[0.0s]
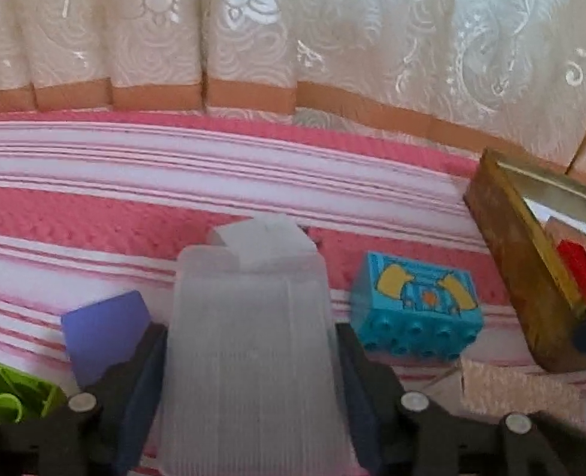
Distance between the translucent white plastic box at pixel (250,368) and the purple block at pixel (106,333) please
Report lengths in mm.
about 68mm
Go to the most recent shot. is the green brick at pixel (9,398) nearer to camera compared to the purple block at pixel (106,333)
yes
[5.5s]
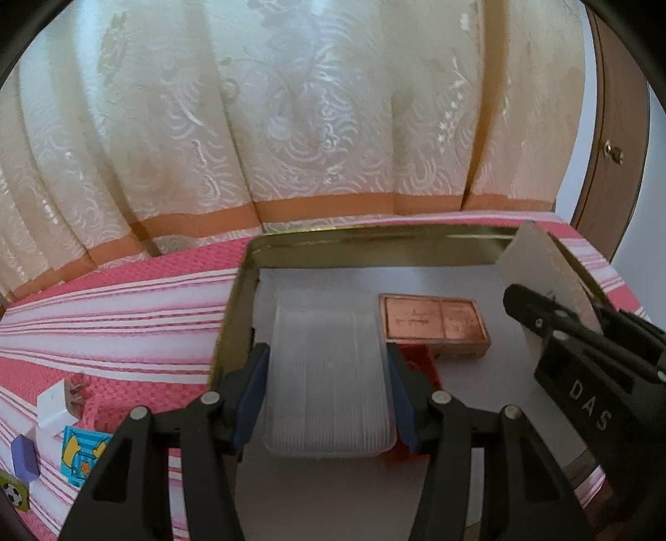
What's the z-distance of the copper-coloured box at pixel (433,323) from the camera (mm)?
about 149mm
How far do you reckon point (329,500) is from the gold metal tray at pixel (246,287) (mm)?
about 135mm
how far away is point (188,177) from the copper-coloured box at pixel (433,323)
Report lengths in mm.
about 252mm
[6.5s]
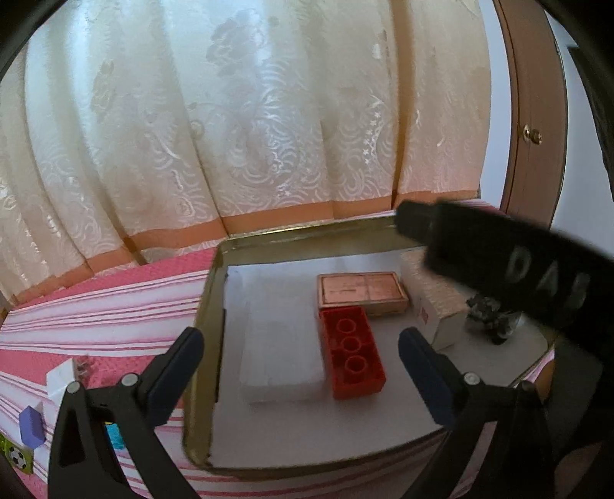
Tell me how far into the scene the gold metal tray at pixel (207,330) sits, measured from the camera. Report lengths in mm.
about 150mm
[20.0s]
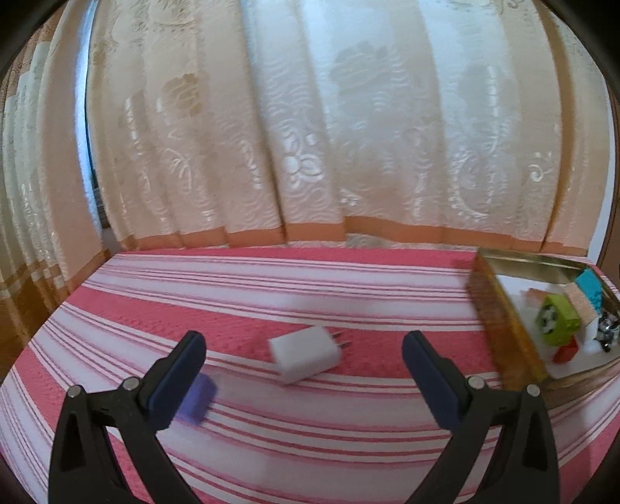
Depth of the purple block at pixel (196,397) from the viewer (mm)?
about 135mm
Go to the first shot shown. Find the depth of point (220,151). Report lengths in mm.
about 297mm
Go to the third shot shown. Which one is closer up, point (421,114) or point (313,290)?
point (313,290)
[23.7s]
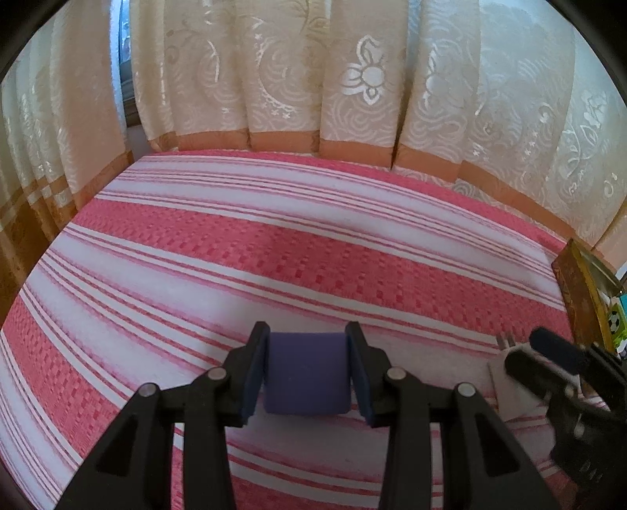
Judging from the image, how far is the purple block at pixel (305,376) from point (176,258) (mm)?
about 131mm
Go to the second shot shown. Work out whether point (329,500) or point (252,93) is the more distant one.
point (252,93)
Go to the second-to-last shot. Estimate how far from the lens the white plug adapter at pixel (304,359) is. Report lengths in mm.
about 164mm
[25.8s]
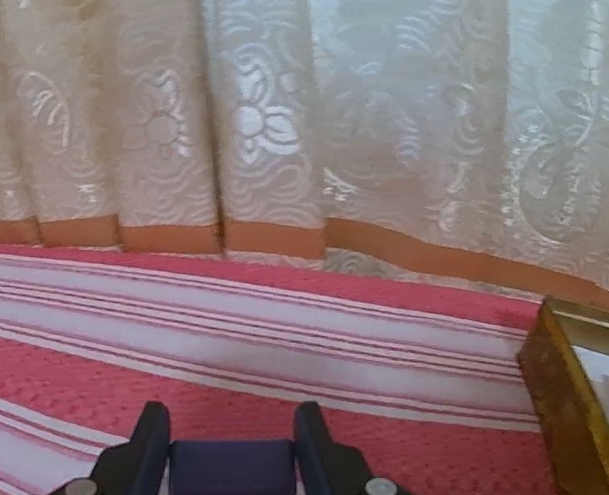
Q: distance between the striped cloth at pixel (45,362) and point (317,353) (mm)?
about 177mm
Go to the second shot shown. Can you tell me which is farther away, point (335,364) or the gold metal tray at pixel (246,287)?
the gold metal tray at pixel (246,287)
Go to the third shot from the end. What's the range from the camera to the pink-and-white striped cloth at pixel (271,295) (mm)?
about 267mm
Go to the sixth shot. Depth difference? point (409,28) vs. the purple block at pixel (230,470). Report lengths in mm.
about 185mm
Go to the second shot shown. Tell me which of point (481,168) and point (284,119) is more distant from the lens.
point (481,168)
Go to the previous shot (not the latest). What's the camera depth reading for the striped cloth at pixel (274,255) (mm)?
about 172mm
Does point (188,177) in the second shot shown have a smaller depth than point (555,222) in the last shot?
yes
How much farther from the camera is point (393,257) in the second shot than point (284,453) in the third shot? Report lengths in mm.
99mm
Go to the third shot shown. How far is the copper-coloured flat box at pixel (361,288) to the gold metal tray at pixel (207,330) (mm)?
about 125mm
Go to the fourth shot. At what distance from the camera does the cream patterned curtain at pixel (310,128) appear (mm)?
about 251mm
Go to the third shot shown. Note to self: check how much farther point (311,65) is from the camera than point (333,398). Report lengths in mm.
about 77mm
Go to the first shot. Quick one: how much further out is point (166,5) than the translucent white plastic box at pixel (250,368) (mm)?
about 157mm
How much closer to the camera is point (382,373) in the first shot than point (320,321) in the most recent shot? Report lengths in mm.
198mm
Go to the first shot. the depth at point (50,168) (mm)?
about 240mm
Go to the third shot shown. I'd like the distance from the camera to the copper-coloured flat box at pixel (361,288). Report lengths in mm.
about 191mm
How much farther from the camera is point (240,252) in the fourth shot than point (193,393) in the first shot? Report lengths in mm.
266mm
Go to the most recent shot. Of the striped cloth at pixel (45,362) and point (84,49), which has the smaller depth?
the striped cloth at pixel (45,362)
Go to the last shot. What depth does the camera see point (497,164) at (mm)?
about 319mm
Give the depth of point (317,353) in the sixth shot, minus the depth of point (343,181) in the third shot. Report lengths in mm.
-63mm
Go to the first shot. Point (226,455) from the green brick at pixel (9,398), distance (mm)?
about 71mm
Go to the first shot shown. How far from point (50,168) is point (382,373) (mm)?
about 277mm
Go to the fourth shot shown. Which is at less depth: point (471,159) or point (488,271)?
point (488,271)
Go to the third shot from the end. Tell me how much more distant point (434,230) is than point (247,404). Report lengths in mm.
about 167mm
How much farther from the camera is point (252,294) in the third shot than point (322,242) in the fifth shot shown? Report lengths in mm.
32mm
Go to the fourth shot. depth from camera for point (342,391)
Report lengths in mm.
about 159mm
